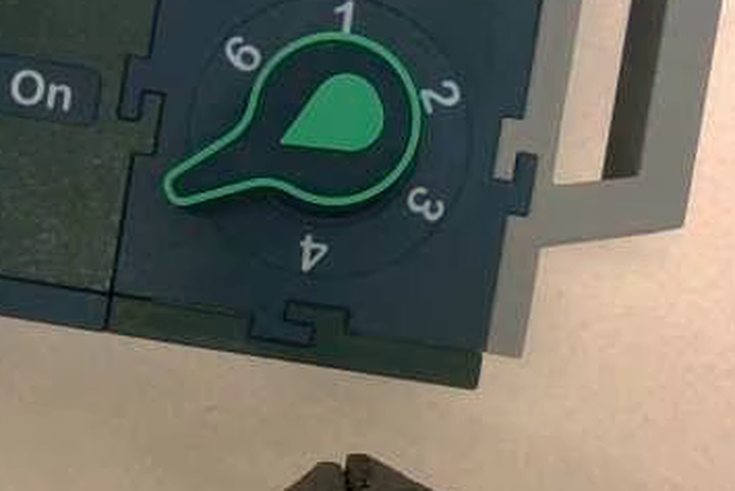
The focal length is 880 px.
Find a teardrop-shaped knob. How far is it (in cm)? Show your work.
Position in the image: (301, 131)
Edge pixels: (291, 197), (293, 42)
Apparent span = √((293 - 291)² + (197 - 42)²) = 155 px
True span ≈ 3.7 cm
Depth = focal length × true span / apparent span = 880 × 3.7 / 155 = 21.0 cm
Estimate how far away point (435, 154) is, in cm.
23.1
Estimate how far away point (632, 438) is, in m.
0.32
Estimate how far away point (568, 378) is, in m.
0.32
